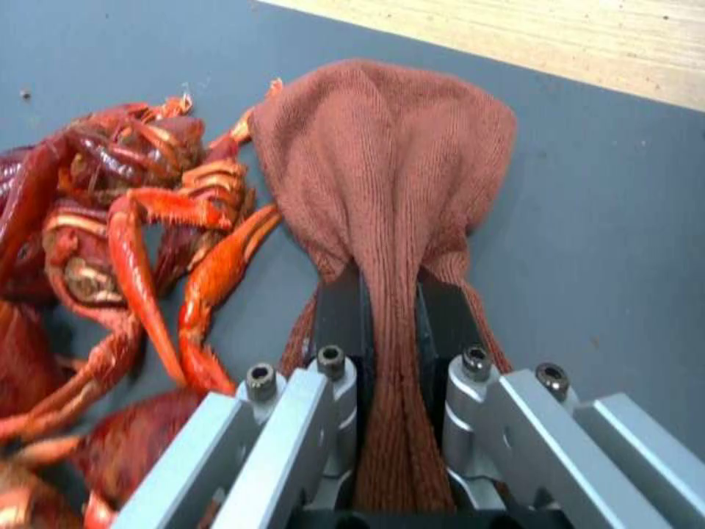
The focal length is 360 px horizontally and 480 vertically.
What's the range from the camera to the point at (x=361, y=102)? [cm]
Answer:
15.2
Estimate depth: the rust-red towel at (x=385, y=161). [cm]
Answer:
13.5
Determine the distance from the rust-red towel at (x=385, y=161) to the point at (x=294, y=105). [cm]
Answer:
5.0
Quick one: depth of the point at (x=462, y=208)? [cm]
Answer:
14.0
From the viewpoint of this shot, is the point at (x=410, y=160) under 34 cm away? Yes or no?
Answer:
yes
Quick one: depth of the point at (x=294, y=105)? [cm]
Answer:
15.8
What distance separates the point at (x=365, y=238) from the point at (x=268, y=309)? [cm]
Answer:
6.7
